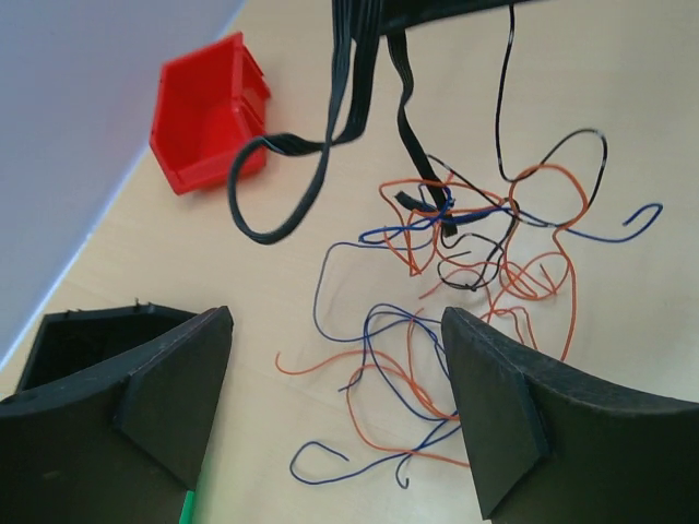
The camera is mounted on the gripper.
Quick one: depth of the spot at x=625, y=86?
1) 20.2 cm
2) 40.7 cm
2)

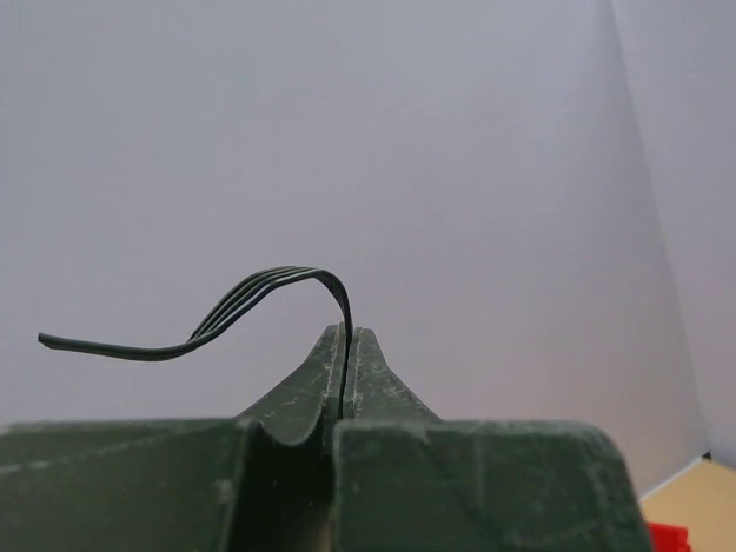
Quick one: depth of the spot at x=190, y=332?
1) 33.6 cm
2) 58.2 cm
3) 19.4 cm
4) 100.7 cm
2)

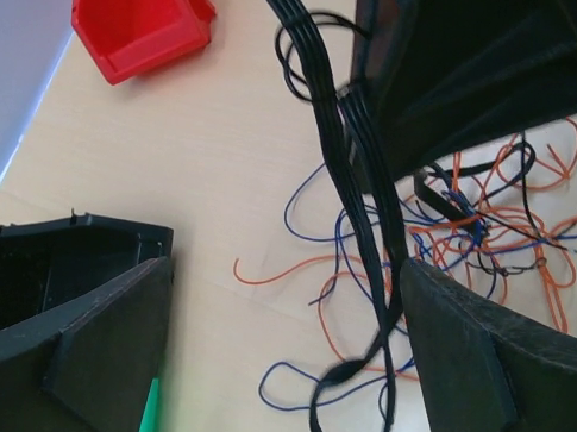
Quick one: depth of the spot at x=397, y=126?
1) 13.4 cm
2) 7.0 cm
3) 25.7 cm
1)

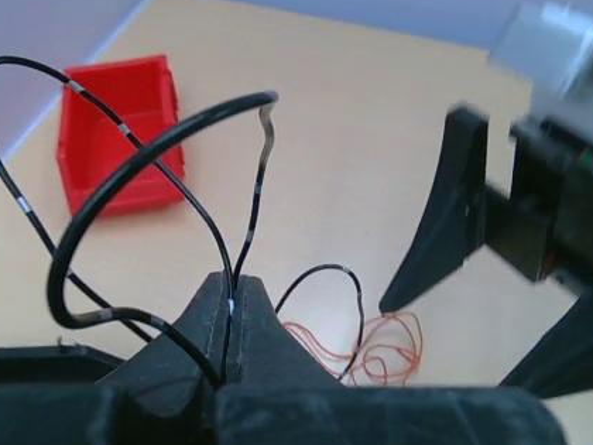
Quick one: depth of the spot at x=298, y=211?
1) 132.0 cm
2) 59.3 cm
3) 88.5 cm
2)

